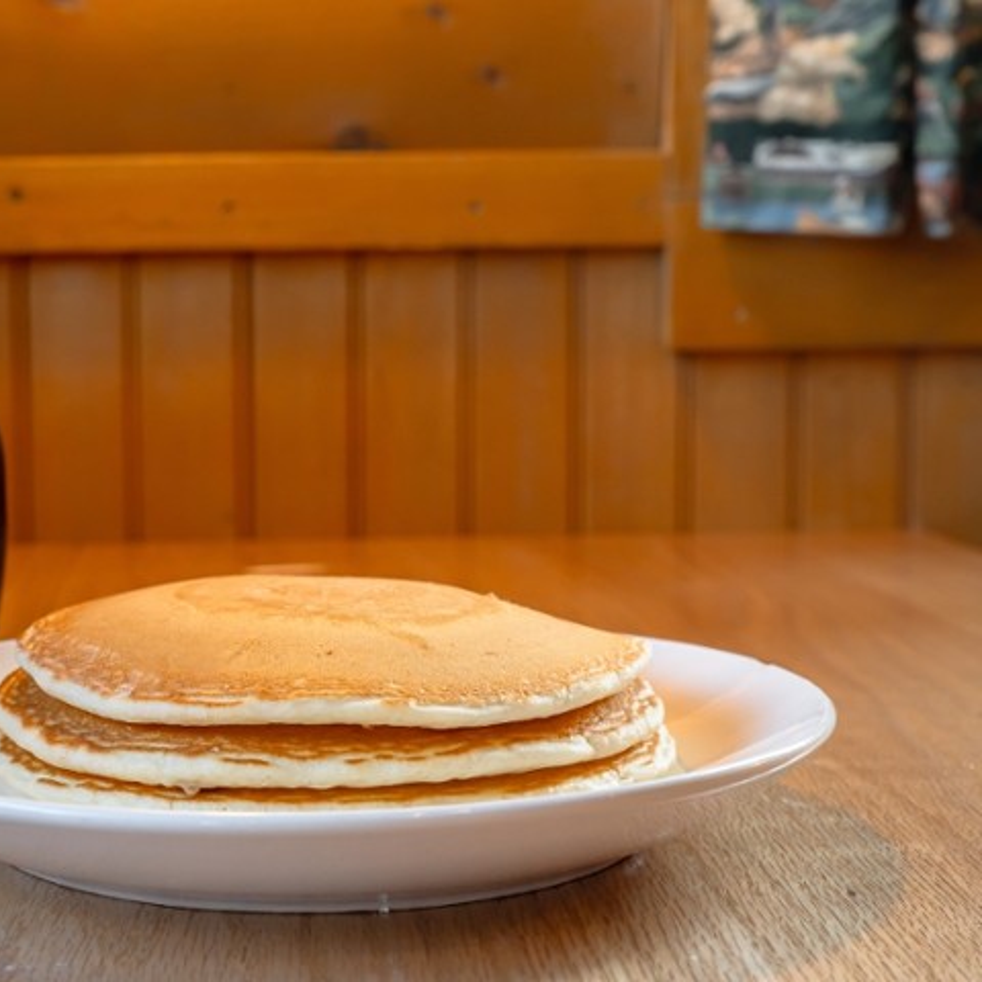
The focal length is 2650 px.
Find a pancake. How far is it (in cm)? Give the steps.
Location: (334, 800)
Edges: (3, 782), (672, 770)
Apparent span = sqrt((672 - 3)^2 + (782 - 770)^2) = 669 px
Real span ≈ 17.6 cm
Distance = focal length * real span / apparent span = 2650 * 17.6 / 669 = 69.7 cm
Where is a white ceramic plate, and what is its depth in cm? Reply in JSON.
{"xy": [301, 854], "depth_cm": 63.7}
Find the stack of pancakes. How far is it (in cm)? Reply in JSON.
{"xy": [322, 698], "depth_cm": 67.0}
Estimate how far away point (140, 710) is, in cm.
68.4
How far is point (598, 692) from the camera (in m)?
0.70
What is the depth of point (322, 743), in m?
0.67
